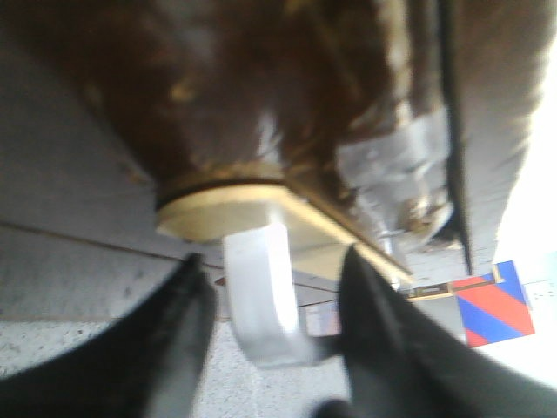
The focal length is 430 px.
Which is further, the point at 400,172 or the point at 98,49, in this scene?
the point at 400,172

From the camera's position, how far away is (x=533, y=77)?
0.065 meters

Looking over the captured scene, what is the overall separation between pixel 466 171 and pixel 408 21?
5.5cm

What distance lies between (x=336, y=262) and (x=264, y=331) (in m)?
0.058

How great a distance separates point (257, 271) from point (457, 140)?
0.050 metres

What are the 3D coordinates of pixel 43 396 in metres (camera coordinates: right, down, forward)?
(-0.034, 0.030, 0.062)

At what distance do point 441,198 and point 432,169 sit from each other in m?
0.024

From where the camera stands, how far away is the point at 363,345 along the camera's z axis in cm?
10.2

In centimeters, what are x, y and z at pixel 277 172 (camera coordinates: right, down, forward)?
(0.0, -0.3, 8.3)

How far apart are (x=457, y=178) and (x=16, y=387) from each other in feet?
0.311

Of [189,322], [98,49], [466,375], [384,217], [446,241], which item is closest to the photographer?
[98,49]

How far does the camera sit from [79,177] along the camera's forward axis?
0.251 feet

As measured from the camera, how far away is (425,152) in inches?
3.31

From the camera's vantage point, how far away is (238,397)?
35.6cm

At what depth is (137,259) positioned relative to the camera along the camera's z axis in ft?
0.423

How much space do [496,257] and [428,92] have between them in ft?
0.636

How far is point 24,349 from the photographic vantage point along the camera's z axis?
20.4 centimetres

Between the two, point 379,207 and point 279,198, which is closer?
point 279,198

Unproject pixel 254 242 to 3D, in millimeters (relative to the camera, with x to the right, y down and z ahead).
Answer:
(-6, 12, 98)

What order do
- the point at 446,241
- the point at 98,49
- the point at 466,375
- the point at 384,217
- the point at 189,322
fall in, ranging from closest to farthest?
the point at 98,49, the point at 466,375, the point at 189,322, the point at 384,217, the point at 446,241

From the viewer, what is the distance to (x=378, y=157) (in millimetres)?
83

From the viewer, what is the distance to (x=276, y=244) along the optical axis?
9.8cm

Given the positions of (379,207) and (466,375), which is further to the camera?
(379,207)
